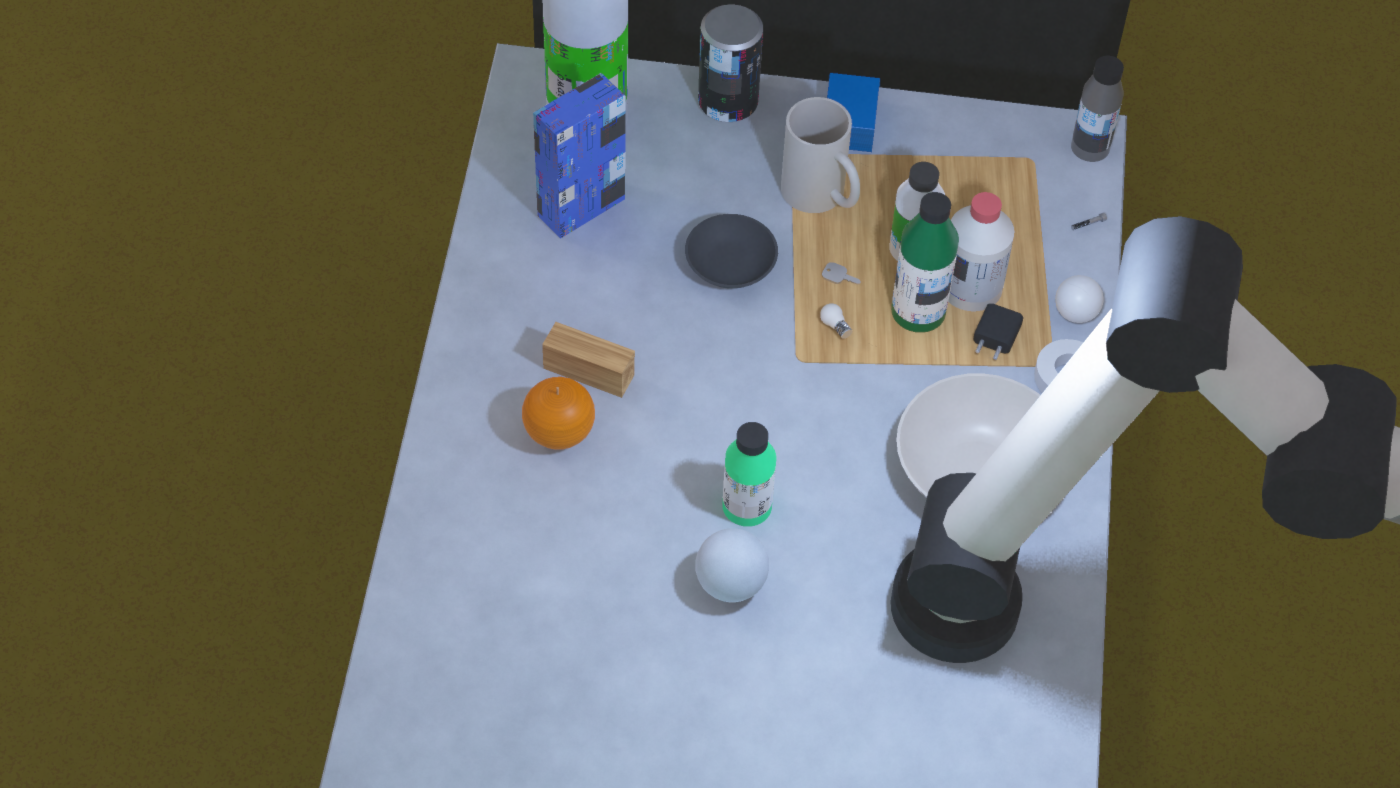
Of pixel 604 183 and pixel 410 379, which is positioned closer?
pixel 604 183

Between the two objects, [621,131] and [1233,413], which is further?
[621,131]

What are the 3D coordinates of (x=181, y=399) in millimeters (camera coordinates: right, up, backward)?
(-679, -7, -3297)

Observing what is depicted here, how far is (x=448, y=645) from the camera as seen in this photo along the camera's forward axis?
2359mm

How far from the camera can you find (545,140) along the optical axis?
2533 mm

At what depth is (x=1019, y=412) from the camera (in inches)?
98.17

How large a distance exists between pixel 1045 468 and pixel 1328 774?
1.101m

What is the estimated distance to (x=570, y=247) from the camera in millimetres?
2633

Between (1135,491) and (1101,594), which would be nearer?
(1101,594)

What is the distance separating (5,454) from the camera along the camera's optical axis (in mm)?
3241

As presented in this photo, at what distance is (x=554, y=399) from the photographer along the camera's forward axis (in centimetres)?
244.2

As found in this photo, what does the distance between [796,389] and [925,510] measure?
27.2 centimetres

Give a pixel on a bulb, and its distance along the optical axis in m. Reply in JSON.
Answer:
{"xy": [835, 319], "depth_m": 2.562}

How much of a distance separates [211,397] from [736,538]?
116.9cm

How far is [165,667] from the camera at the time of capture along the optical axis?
3070mm

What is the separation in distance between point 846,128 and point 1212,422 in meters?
0.931

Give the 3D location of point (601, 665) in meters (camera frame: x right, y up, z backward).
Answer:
(-0.092, -0.253, -2.351)

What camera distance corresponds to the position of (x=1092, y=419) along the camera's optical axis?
2040 mm
